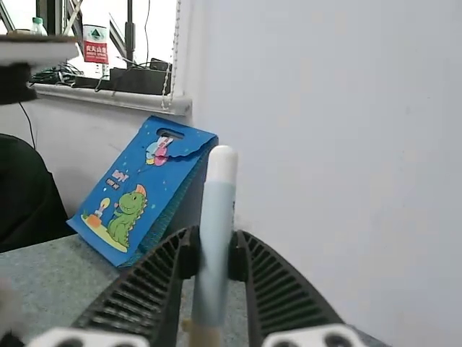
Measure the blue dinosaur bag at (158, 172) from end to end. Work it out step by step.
Physical size ≈ 26.3 cm
Edge pixels: (98, 250), (193, 128)
Size in the image = sqrt((193 - 98)^2 + (250 - 128)^2) = 155 px
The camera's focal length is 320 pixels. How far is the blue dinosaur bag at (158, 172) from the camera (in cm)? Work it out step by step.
Depth = focal length * physical size / size in the image = 320 * 26.3 / 155 = 54.3 cm
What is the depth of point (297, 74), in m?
0.466
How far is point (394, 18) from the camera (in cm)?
38.2
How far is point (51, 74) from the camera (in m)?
1.019
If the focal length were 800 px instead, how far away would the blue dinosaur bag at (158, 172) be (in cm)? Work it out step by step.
Depth = focal length * physical size / size in the image = 800 * 26.3 / 155 = 135.7 cm
